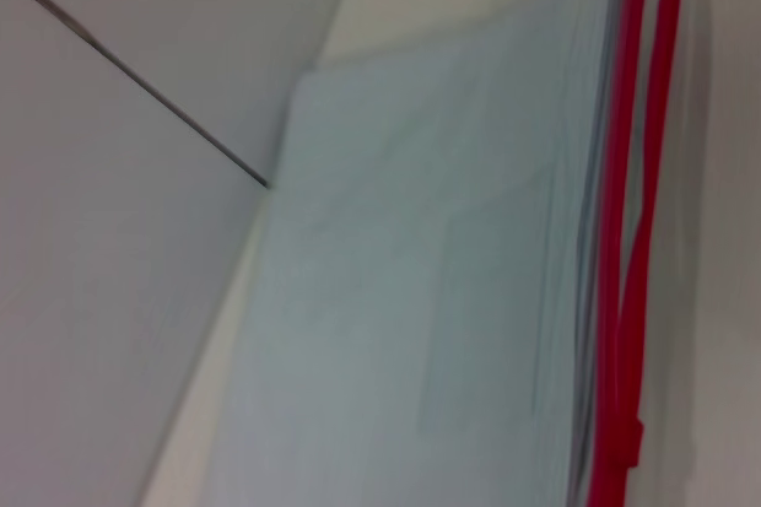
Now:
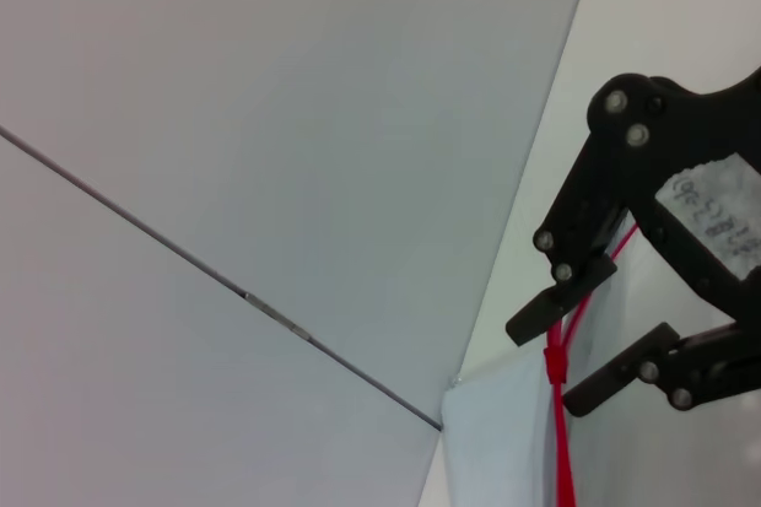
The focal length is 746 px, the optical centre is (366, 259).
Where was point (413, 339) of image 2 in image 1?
[238, 75]
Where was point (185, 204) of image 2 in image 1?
out of view
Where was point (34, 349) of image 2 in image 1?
out of view
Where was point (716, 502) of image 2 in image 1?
[561, 241]
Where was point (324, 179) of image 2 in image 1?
out of view
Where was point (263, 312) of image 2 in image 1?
out of view
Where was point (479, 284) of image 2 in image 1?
[325, 24]
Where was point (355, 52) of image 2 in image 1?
out of view
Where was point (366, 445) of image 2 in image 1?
[174, 192]
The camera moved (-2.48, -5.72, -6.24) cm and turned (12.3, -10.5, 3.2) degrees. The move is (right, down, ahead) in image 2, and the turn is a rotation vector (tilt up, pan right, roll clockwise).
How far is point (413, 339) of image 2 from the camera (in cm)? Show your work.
Match in image 1: (238, 75)
Lens distortion: small
With the camera's turn undone = (238, 75) rotated by (-12.3, 10.5, -3.2) degrees = (373, 244)
Parallax in y = 244 - 339 = -95 px
Pixels from centre = 244 - 259 = -15 px
Depth = (focal length * move down - pixels from centre * move ahead) / parallax = (746 * (-5.72) - (-15) * (-6.24)) / (-95) = (-4267.12 - 93.6) / (-95) = -4360.72 / (-95) = 45.9 cm
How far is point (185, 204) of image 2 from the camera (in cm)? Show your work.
Match in image 1: out of view, so can't triangulate
Estimated depth: about 36.6 cm
